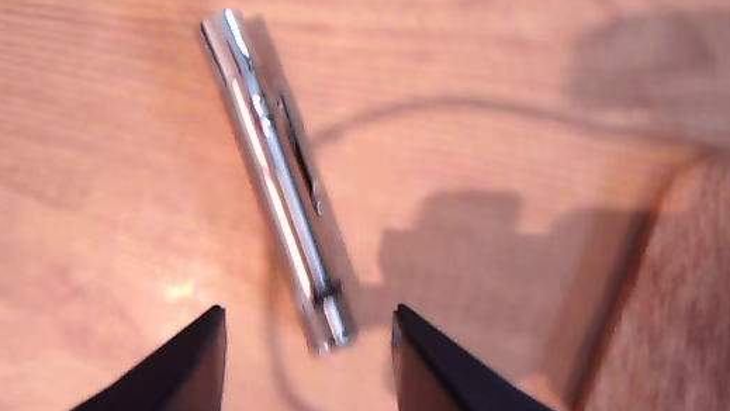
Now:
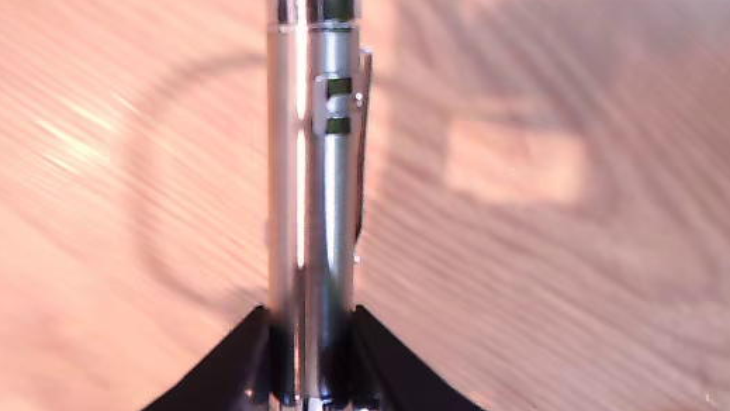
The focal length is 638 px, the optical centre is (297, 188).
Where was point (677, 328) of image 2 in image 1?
[602, 73]
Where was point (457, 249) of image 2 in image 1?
[375, 81]
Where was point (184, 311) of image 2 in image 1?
[168, 223]
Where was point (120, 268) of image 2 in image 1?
[105, 206]
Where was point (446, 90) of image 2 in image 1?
out of view
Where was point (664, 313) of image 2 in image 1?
[583, 64]
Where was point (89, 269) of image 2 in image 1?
[81, 216]
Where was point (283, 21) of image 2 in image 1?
moved
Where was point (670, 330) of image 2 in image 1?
[596, 77]
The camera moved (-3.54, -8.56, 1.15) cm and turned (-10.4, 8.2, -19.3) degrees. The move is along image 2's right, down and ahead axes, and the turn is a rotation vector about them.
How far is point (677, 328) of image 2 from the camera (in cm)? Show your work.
In image 1: (602, 73)
Lens distortion: small
Corrected for the turn = (602, 73) rotated by (10.4, -8.2, 19.3) degrees = (545, 53)
Disparity in y = 53 - 328 = -275 px
Pixels from centre = 53 - 188 = -135 px
Depth = (focal length * move down - pixels from centre * move ahead) / disparity = (638 * (-8.56) - (-135) * 1.15) / (-275) = (-5461.28 - (-155.25)) / (-275) = -5306.03 / (-275) = 19.3 cm
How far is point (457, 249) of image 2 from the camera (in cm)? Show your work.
In image 1: (375, 81)
Lens distortion: small
Corrected for the turn = (375, 81) rotated by (10.4, -8.2, 19.3) degrees = (338, -21)
Disparity in y = -21 - 249 = -270 px
Pixels from centre = -21 - 188 = -209 px
Depth = (focal length * move down - pixels from centre * move ahead) / disparity = (638 * (-8.56) - (-209) * 1.15) / (-270) = (-5461.28 - (-240.35)) / (-270) = -5220.93 / (-270) = 19.3 cm
